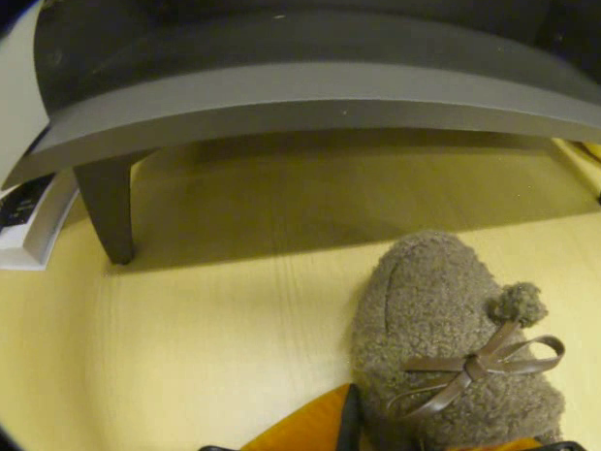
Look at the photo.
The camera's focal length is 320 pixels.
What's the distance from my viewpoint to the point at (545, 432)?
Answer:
5.7 centimetres
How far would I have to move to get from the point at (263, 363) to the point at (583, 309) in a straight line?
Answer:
23.7 centimetres
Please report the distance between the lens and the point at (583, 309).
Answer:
15.3 centimetres
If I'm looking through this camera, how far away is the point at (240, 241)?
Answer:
22.9 centimetres
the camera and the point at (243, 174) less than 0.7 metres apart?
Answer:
yes
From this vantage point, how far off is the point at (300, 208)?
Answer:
24.6 centimetres
